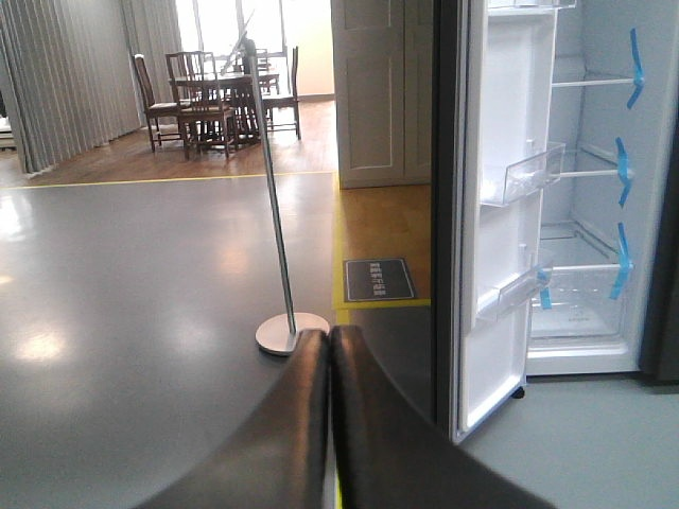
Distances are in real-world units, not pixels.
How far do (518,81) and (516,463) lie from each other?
895 millimetres

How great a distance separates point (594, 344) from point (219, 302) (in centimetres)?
141.2

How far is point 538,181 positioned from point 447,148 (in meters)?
0.238

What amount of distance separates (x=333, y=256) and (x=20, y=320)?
1.398 metres

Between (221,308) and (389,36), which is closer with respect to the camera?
(221,308)

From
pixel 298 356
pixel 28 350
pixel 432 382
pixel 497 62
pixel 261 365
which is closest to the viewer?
pixel 298 356

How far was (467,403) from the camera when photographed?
125.5 centimetres

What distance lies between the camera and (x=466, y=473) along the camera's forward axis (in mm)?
65

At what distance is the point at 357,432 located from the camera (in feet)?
0.249

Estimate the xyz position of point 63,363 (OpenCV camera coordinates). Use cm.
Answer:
(-93.3, 46.6, 189.1)

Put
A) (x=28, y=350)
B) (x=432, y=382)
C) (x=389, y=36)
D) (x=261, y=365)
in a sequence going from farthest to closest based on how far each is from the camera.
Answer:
1. (x=389, y=36)
2. (x=28, y=350)
3. (x=261, y=365)
4. (x=432, y=382)

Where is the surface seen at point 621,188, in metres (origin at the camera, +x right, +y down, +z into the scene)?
(0.846, -0.127, 1.521)

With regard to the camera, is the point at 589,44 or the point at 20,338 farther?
the point at 20,338

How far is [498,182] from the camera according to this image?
1.038 metres

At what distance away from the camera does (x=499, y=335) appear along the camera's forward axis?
1328mm

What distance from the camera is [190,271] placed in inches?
101.48

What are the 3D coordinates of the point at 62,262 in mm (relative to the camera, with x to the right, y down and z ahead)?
(-1417, 162, 2858)

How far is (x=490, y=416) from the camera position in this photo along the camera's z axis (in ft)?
4.710

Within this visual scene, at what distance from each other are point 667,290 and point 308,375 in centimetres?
159.2

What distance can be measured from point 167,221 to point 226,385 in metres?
1.928

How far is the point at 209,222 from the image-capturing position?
3307 mm

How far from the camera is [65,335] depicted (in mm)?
2084

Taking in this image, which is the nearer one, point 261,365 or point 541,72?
point 541,72
